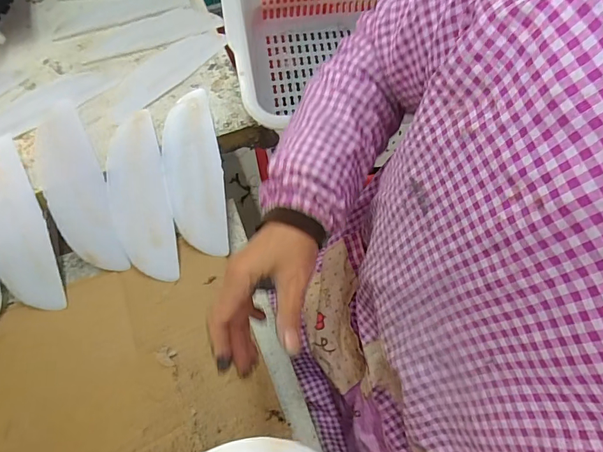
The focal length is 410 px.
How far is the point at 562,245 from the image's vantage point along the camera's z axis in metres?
0.189

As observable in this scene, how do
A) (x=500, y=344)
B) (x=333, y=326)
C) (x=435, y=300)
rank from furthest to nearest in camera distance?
1. (x=333, y=326)
2. (x=435, y=300)
3. (x=500, y=344)

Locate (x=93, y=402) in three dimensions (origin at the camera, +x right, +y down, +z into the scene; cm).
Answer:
(-22.2, 18.9, 43.7)

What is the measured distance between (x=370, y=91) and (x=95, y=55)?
0.467m

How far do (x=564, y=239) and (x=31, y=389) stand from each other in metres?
0.521

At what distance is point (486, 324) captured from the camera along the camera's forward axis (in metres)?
0.246

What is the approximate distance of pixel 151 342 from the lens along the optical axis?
0.470 meters

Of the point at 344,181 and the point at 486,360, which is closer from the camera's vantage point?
the point at 486,360

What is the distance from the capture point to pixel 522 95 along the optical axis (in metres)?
0.201

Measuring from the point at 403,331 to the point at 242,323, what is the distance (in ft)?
0.444

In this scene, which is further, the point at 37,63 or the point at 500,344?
the point at 37,63

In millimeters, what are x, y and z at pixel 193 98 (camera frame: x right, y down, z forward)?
(-144, -170, 547)

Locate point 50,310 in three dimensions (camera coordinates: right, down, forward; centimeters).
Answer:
(-30.2, 10.2, 49.2)

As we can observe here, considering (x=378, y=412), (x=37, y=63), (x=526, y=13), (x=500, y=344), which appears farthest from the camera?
(x=37, y=63)

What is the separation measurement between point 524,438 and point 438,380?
0.069 meters

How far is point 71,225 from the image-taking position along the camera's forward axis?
0.504m

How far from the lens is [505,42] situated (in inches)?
8.23

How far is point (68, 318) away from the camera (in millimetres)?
489

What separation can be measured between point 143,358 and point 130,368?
0.055 ft

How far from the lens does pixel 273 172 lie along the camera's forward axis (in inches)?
14.19

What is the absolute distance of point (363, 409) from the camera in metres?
0.439

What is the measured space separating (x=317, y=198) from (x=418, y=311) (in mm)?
117

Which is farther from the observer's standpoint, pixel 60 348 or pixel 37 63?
pixel 37 63
